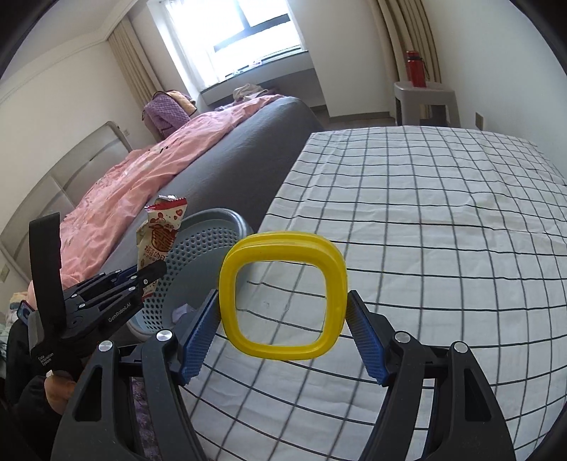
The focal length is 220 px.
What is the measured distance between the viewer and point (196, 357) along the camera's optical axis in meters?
0.071

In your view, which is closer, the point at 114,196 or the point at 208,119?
the point at 114,196

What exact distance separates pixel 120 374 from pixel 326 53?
2.099 m

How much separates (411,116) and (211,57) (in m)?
2.732

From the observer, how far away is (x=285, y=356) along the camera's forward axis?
0.327ft

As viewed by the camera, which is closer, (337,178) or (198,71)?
(337,178)

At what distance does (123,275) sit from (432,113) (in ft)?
4.366

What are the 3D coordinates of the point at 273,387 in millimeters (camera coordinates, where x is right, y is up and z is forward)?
(-10, -140, 170)

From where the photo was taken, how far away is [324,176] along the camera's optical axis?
0.376 m

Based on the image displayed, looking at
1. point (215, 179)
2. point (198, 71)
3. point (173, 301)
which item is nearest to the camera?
point (173, 301)

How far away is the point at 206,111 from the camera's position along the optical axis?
2.241m

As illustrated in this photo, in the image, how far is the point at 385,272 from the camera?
0.714ft

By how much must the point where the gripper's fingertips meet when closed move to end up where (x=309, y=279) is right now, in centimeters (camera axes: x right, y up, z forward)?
(2.8, -1.2, 11.7)

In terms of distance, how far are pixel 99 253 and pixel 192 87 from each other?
250.1 centimetres

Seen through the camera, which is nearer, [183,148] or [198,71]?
[183,148]

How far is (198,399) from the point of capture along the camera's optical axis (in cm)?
16.9

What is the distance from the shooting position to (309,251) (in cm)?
9.5

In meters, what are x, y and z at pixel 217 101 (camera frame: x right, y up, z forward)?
(-0.803, 1.643, 2.181)

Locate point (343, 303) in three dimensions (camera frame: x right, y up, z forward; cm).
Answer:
(2.8, -3.1, 9.6)

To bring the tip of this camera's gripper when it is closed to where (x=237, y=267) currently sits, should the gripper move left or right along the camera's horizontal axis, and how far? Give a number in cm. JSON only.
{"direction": "left", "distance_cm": 2.2}

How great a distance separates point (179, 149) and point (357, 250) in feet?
2.195

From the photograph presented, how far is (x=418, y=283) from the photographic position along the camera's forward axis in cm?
19.3

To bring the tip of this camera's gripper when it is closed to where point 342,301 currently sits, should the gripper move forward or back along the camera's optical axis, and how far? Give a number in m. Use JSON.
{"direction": "back", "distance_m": 0.033}

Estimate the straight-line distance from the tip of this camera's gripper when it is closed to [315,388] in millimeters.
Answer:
105

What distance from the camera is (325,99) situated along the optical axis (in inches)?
66.34

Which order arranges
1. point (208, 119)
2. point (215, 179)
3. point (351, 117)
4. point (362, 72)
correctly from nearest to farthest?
point (215, 179), point (208, 119), point (362, 72), point (351, 117)

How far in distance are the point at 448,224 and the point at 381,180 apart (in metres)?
0.139
